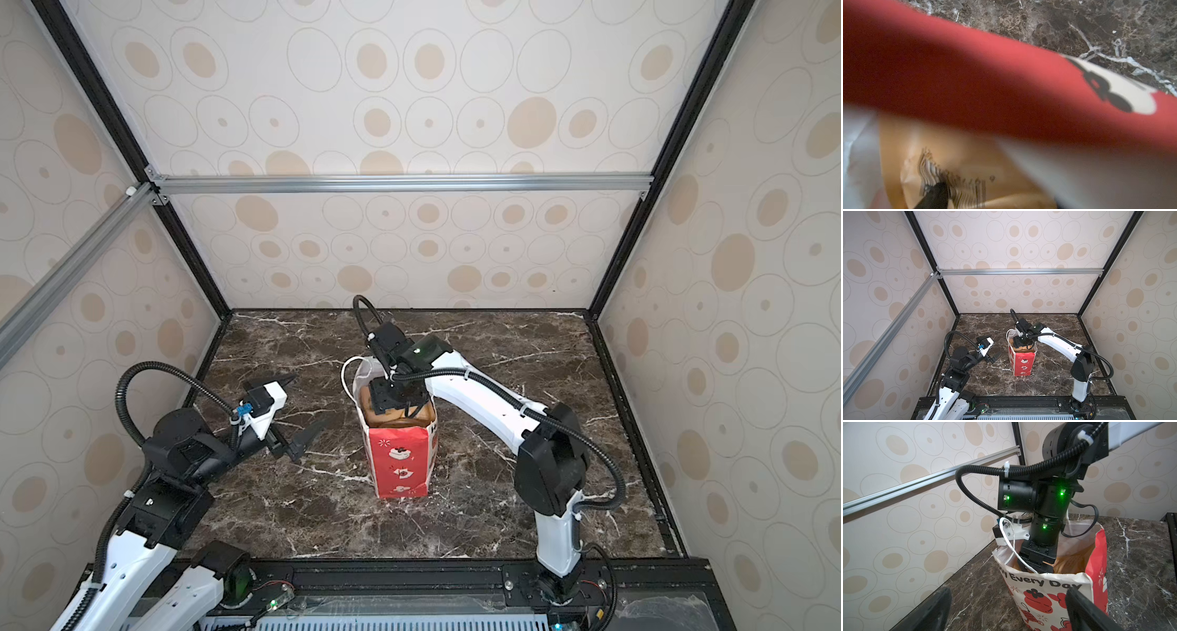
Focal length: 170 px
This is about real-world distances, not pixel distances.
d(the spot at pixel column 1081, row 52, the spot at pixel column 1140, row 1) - 0.086 m
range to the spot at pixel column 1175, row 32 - 0.204 m
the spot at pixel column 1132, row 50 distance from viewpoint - 0.213 m
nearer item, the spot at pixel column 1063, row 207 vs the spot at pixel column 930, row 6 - the spot at pixel column 1063, row 207
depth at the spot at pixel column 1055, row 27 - 0.221 m
